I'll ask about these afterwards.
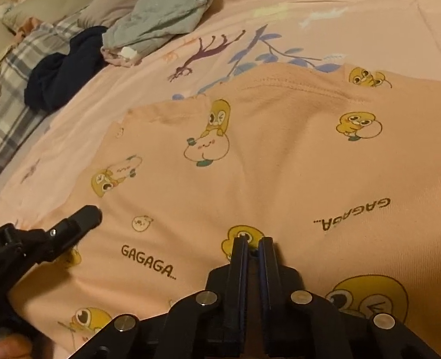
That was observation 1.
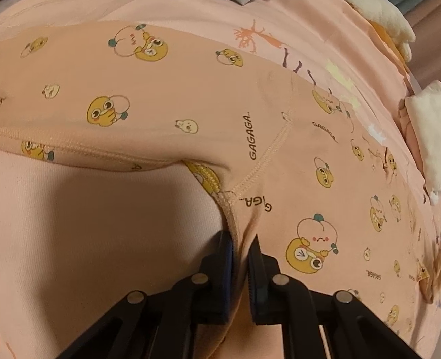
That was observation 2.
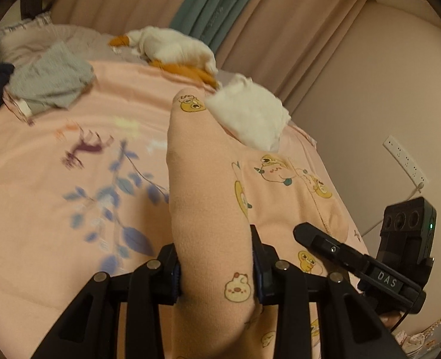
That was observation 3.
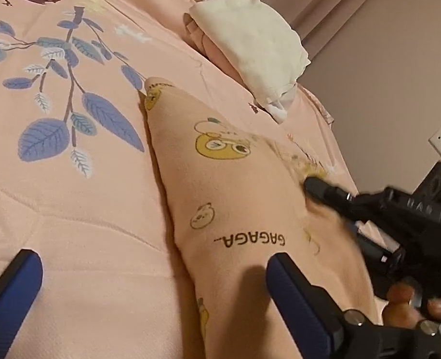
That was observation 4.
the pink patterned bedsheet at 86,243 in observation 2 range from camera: 8 centimeters
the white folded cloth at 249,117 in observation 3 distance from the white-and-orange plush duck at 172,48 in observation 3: 44 centimeters
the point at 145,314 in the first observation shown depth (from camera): 12 centimeters
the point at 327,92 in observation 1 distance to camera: 15 centimeters
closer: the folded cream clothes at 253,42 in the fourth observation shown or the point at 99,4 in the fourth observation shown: The point at 99,4 in the fourth observation shown
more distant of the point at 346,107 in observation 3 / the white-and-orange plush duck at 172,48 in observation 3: The point at 346,107 in observation 3
